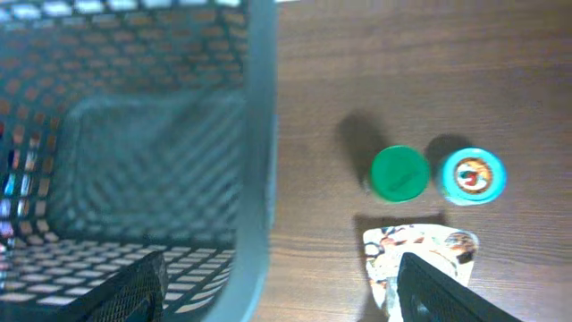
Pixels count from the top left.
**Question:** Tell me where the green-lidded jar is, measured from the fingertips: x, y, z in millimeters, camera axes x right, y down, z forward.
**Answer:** (136, -20, 242)

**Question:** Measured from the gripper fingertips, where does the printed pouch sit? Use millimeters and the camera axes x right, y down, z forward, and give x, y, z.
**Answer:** (191, 72, 290)

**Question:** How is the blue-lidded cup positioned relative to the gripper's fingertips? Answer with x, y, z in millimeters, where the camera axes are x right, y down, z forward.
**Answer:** (246, -15, 276)

